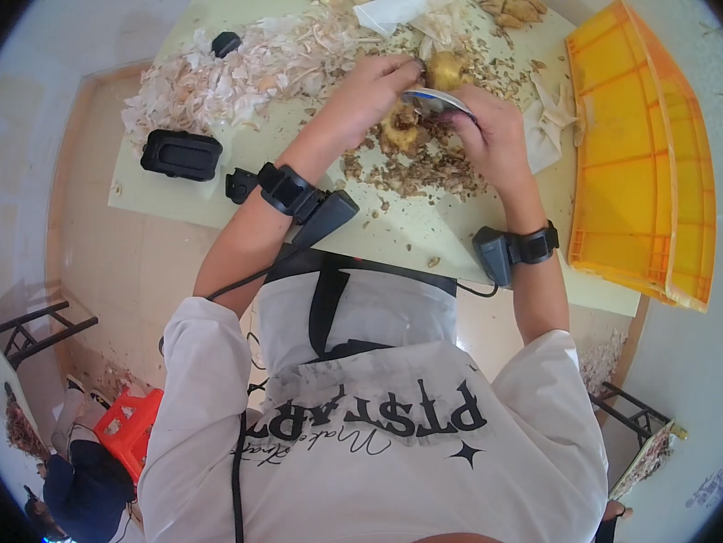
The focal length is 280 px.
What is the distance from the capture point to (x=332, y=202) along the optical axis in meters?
0.251

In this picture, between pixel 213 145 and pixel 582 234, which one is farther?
pixel 582 234

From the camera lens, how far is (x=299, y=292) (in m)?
0.446

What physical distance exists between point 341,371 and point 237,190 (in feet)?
0.879

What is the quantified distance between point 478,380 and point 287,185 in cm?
27.2

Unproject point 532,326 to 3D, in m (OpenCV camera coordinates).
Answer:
(0.217, 0.073, 0.301)

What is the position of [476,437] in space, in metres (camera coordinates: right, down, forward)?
(0.110, 0.162, 0.218)

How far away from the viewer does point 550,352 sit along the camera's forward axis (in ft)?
0.833

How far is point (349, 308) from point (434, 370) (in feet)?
0.528

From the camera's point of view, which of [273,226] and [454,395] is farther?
[454,395]

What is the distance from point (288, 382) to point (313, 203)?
27.2cm

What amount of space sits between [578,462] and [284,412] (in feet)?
0.955

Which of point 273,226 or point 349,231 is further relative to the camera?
point 349,231

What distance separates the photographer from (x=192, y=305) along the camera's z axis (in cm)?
24.7

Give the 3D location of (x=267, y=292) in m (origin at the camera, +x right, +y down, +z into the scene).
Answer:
(-0.165, 0.037, 0.466)

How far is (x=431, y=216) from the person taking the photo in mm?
307

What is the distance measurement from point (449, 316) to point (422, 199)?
234mm

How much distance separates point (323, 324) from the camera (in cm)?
40.4

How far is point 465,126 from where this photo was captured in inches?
7.62

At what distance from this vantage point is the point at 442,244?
31.2cm

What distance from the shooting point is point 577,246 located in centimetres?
31.3
